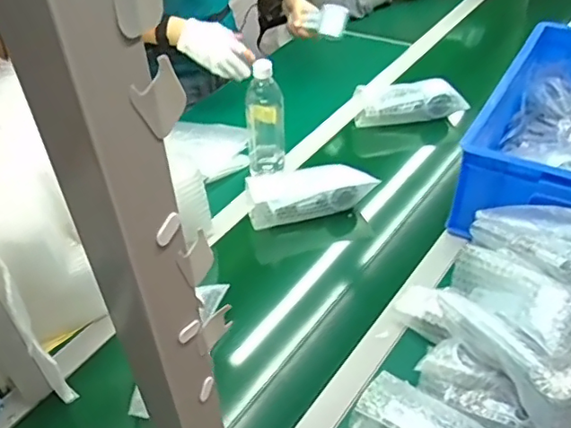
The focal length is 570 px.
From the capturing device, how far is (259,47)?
193.9 centimetres

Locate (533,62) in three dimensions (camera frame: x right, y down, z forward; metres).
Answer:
(0.456, -0.275, 1.135)

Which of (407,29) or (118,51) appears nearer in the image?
(118,51)

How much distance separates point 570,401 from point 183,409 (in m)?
0.416

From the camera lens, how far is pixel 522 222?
787 millimetres

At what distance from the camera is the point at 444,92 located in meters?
1.196

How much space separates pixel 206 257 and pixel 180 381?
0.083 meters

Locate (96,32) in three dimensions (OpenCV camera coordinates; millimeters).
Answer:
(-69, -65, 210)

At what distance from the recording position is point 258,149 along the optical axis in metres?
1.071

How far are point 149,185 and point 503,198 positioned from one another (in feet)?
2.323

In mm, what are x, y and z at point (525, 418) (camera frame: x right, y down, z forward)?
(268, 230, 633)

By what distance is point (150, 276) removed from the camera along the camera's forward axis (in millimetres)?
279

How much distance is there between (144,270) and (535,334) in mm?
478

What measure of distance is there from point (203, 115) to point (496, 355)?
3.306ft

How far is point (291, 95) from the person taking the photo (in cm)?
180.8

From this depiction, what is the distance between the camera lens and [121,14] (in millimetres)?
218

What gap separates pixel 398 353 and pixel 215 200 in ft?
1.482

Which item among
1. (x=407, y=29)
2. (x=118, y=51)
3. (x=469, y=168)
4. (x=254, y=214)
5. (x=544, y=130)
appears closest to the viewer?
(x=118, y=51)

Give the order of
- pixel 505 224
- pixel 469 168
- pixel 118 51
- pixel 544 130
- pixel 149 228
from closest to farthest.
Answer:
pixel 118 51
pixel 149 228
pixel 505 224
pixel 469 168
pixel 544 130

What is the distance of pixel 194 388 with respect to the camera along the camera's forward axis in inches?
14.24

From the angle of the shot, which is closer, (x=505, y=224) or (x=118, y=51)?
(x=118, y=51)

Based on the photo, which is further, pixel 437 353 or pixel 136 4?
pixel 437 353

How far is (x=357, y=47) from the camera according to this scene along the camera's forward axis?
160.7 centimetres
